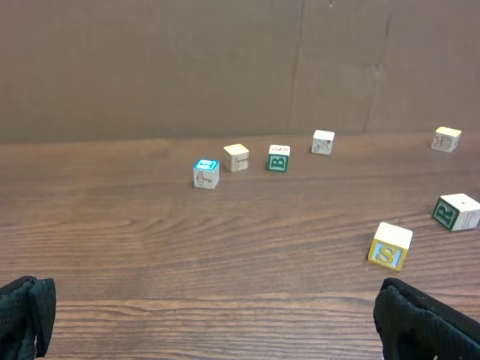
From the tips of the fingers, how far forward along the approach axis is the yellow cube at pixel (393, 236)?
1) 132 millimeters
2) 190 millimeters
Answer: 2)
Sideways distance, fingertips to the pale cube at pixel (206, 166)?
Answer: 6 millimeters right
Is the yellow cube at pixel (393, 236) to the gripper's left or to its right?
1) left
2) right
Answer: 2)
